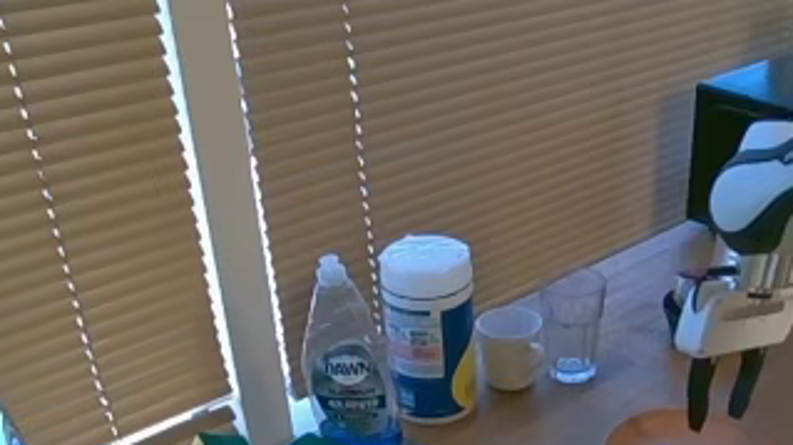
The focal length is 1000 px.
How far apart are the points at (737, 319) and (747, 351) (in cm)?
9.2
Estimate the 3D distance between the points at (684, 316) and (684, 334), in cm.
1.8
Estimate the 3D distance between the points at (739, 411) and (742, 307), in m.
0.15
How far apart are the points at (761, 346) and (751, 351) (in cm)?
1.3
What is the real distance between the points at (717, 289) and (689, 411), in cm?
15.5
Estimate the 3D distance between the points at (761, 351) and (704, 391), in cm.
11.1
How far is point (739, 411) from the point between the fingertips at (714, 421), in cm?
4.2
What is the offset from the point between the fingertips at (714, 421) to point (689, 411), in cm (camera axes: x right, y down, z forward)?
-3.6, -1.4, -3.8
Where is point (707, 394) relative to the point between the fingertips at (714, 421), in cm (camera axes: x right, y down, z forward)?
-2.0, -3.4, -5.6
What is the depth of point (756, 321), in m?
1.12
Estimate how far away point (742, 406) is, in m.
1.18
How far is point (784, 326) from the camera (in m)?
1.17
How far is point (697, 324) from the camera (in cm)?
105.0
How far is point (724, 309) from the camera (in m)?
1.07
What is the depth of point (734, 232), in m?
0.95
